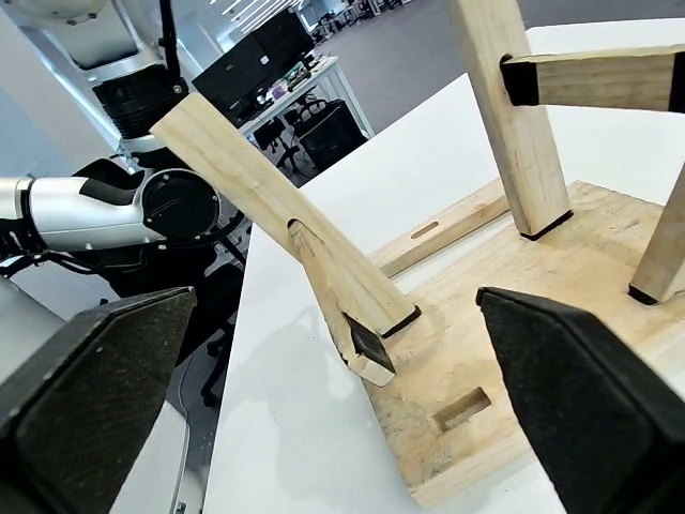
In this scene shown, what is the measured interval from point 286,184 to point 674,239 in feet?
0.71

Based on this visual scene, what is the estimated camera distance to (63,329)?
62 millimetres

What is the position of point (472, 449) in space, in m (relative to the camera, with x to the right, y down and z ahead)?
(0.068, 0.086, 0.164)

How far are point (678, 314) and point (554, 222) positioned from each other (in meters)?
0.10

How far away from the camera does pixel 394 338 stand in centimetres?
25.2

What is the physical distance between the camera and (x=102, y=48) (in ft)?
0.79

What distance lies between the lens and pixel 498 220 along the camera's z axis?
0.31m

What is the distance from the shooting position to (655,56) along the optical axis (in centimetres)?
12.6

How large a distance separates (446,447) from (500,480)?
3.3 cm

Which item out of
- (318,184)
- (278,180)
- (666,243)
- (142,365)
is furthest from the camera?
(318,184)

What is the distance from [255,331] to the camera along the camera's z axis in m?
0.41

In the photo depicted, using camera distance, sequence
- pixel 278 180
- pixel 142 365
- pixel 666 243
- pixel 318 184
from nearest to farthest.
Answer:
1. pixel 142 365
2. pixel 666 243
3. pixel 278 180
4. pixel 318 184

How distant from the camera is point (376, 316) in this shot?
9.72 inches

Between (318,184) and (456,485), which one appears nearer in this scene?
(456,485)

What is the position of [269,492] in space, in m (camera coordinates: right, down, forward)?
(-0.052, 0.163, 0.250)

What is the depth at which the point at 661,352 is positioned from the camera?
165 millimetres

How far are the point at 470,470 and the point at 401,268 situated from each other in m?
0.20

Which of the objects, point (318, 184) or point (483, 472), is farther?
point (318, 184)

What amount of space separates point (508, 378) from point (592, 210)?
0.718ft

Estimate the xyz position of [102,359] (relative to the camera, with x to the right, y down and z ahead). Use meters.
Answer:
(-0.045, 0.015, 0.062)

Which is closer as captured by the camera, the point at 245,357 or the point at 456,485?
the point at 456,485

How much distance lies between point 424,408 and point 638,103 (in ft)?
0.60

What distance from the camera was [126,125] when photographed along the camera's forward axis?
0.27 m
